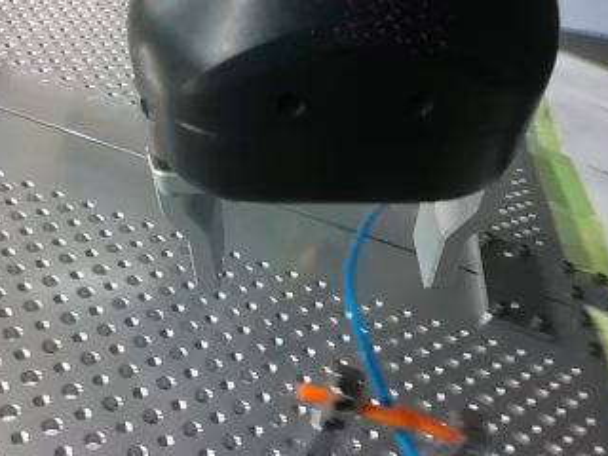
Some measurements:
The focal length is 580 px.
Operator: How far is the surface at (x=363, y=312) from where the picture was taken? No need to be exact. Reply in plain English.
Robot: Depth: 37 centimetres.
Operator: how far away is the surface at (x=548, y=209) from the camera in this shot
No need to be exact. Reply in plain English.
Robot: Looks like 56 centimetres.
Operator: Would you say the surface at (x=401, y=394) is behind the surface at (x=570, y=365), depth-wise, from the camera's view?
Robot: no
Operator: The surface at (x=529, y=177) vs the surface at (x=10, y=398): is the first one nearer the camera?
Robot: no
